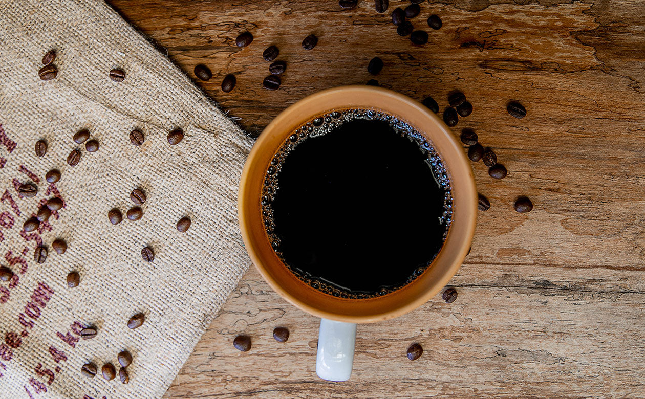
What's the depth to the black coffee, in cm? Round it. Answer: about 27cm
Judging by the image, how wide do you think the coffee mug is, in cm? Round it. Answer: about 9cm
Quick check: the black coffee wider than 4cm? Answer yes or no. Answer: yes
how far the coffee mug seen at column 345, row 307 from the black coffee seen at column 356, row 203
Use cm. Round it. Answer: about 5cm
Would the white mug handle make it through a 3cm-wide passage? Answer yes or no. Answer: yes
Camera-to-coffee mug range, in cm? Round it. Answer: about 25cm
